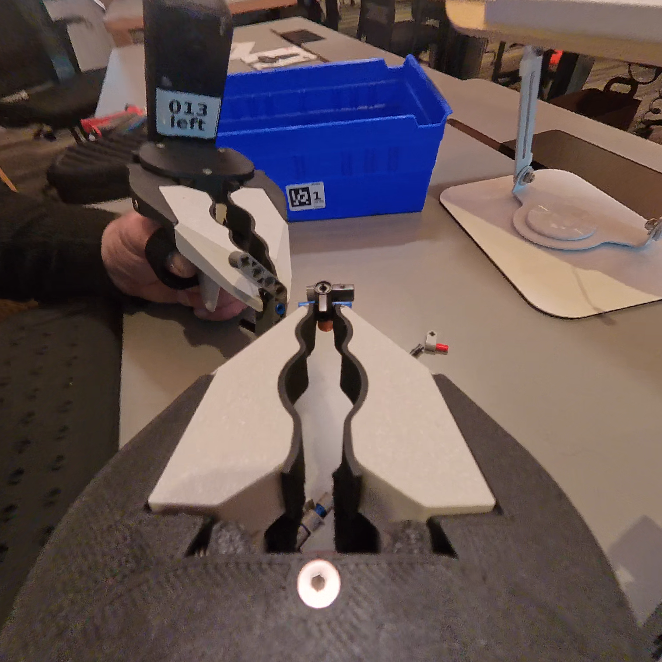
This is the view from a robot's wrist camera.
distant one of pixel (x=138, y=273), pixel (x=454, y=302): Pixel (x=454, y=302).
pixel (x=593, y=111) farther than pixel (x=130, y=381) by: 1620 mm.
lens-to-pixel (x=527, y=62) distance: 302 mm.
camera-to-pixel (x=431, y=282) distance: 328 mm.
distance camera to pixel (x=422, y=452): 73 mm.
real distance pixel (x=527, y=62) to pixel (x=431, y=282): 192 mm.
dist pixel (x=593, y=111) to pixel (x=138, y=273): 2473 mm.
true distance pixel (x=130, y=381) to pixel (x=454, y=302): 275 mm.
